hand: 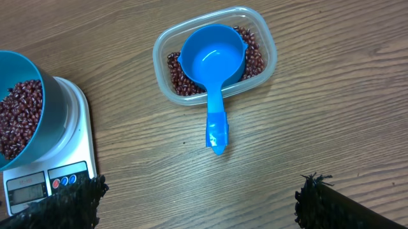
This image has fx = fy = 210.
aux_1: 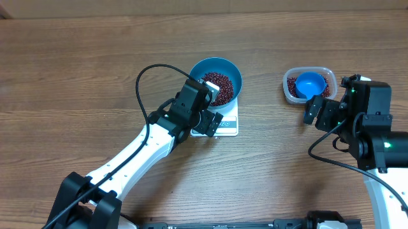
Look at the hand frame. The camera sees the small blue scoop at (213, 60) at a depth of 315 millimetres.
